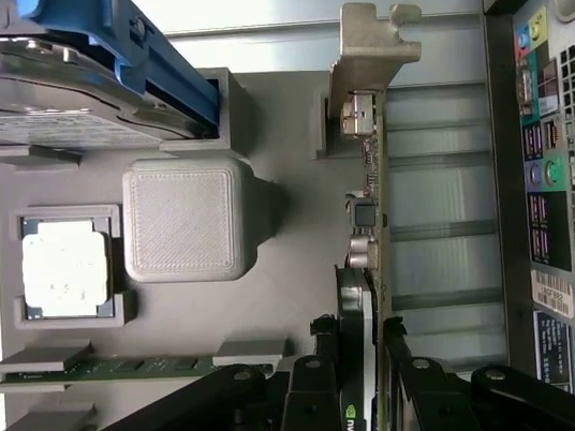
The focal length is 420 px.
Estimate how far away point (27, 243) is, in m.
0.218
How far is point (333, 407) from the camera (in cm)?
8.5
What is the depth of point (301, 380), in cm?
9.8
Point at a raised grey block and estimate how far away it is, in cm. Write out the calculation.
Position in the image: (187, 221)
Edge pixels: (196, 155), (199, 281)
Size in pixels = √((199 - 196)² + (281 - 155)²) = 126 px
Real size ≈ 2.9 cm
Depth = focal length × real size / size in pixels = 420 × 2.9 / 126 = 9.7 cm
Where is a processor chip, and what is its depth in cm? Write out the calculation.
Position in the image: (63, 276)
Edge pixels: (64, 221), (66, 317)
Size in pixels = √((66 - 64)² + (317 - 221)²) = 96 px
Real size ≈ 5.0 cm
Depth = focal length × real size / size in pixels = 420 × 5.0 / 96 = 21.9 cm
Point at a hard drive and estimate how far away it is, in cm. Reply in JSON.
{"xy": [90, 119], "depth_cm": 14.2}
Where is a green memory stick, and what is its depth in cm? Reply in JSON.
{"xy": [122, 368], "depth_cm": 21.9}
